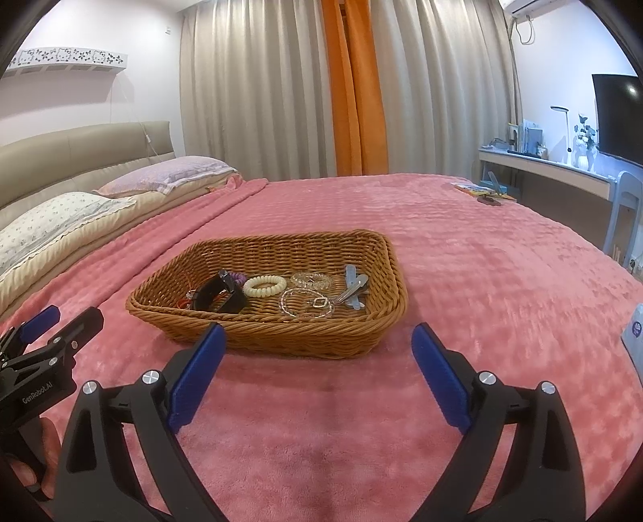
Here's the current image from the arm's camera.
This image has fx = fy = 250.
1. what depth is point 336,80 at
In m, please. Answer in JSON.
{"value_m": 1.589}
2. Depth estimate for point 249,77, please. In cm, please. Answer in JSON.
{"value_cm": 159.7}
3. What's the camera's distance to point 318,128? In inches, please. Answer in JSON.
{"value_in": 69.8}
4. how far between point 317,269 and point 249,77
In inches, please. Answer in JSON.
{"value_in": 82.3}
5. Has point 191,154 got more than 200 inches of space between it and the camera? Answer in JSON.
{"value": false}
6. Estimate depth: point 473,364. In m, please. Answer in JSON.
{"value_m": 0.175}
